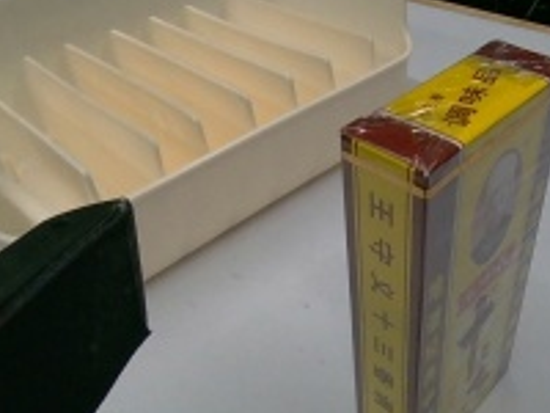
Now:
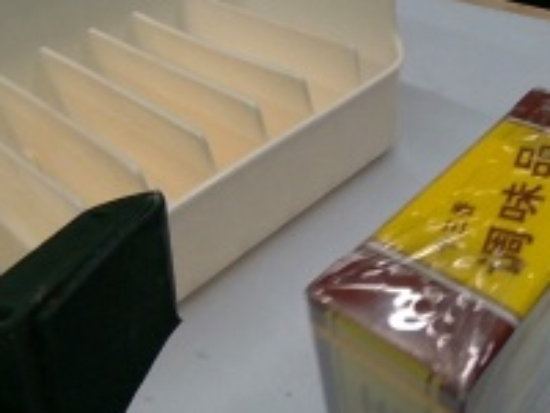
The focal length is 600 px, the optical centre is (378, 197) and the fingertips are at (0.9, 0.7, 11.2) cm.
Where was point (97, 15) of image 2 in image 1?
[156, 6]
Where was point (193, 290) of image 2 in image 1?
[230, 227]
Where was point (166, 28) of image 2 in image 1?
[214, 20]
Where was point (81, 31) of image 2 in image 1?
[143, 19]
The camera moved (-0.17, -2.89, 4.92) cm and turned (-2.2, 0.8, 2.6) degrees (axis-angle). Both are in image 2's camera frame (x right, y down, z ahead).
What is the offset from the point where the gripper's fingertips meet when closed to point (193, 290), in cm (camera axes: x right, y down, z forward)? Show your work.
Same point in image 1: (230, 227)
Lens distortion: small
Corrected for the turn = (230, 227) rotated by (2.2, -0.8, -2.6) degrees = (222, 211)
Disparity in y = 211 - 290 = -79 px
Pixels from centre = 211 - 197 = 14 px
Depth = (focal length * move down - pixels from centre * move ahead) / disparity = (600 * (-2.89) - 14 * 4.92) / (-79) = (-1734 - 68.88) / (-79) = -1802.88 / (-79) = 22.8 cm
Right of the camera = (x - centre x) * depth / focal length = (193 - 378) * 22.8 / 600 = -7.0 cm
Down from the camera = (y - centre y) * depth / focal length = (290 - 197) * 22.8 / 600 = 3.5 cm
Offset = (right, down, depth) - fingertips = (-7.0, 3.5, 22.8) - (0.9, 0.7, 11.2) = (-7.9, 2.8, 11.6) cm
Between the fingers? no
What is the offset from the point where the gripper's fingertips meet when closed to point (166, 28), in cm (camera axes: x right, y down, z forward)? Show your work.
Same point in image 1: (214, 20)
Lens distortion: small
Corrected for the turn = (214, 20) rotated by (2.2, -0.8, -2.6) degrees = (194, 2)
Disparity in x = 194 - 166 = 28 px
Pixels from centre = 194 - 378 = -184 px
Depth = (focal length * move right - pixels from centre * move ahead) / disparity = (600 * (-0.17) - (-184) * 4.92) / 28 = (-102 - (-905.28)) / 28 = 803.28 / 28 = 28.7 cm
Right of the camera = (x - centre x) * depth / focal length = (166 - 378) * 28.7 / 600 = -10.1 cm
Down from the camera = (y - centre y) * depth / focal length = (28 - 197) * 28.7 / 600 = -8.1 cm
Offset = (right, down, depth) - fingertips = (-10.1, -8.1, 28.7) - (0.9, 0.7, 11.2) = (-11.0, -8.8, 17.5) cm
Between the fingers? no
